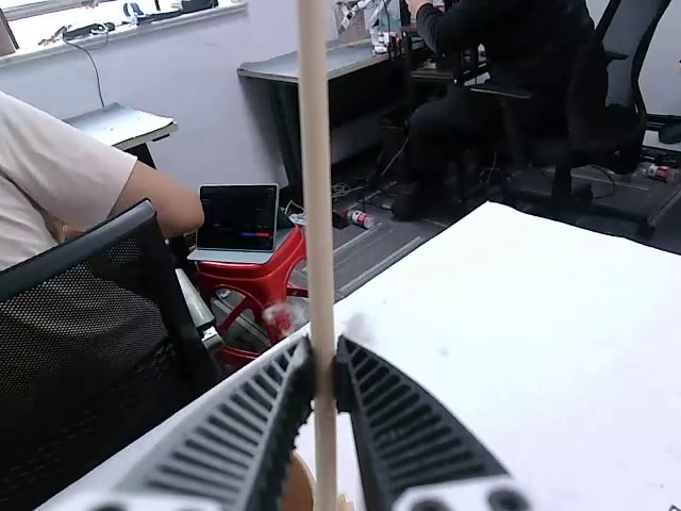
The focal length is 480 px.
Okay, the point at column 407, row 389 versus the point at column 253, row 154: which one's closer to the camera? The point at column 407, row 389
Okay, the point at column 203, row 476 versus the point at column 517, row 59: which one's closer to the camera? The point at column 203, row 476
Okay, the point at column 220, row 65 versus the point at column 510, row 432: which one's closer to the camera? The point at column 510, row 432
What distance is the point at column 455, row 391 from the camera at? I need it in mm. 463 millimetres
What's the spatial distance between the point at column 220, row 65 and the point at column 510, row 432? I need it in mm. 2100 millimetres
